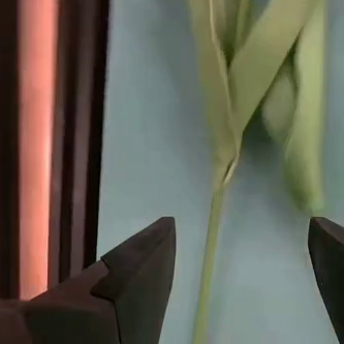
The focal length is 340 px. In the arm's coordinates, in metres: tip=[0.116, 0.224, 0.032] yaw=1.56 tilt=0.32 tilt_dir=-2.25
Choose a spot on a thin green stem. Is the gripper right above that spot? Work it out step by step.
Thin green stem: pixel (213, 250)
Where the gripper would land: (261, 207)
Offset right in the image ~ -0.021 m
Offset up in the image ~ -0.021 m
Image right, in the arm's axes = (cos(yaw), sin(yaw)) = (cos(1.56), sin(1.56)) = (0.011, 1.000)
Image up, in the arm's axes = (-sin(yaw), cos(yaw)) = (-1.000, 0.011)
Move = offset right * image right + offset up * image up = -0.021 * (0.011, 1.000) + (-0.021) * (-1.000, 0.011) = (0.021, -0.021) m
Goal = tip + move = (0.116, 0.224) + (0.021, -0.021) = (0.137, 0.203) m
Distance to move = sqrt(0.021**2 + (-0.021)**2) = 0.030 m
Lined up (within 0.02 m)? 0.030 >= 0.02, so no
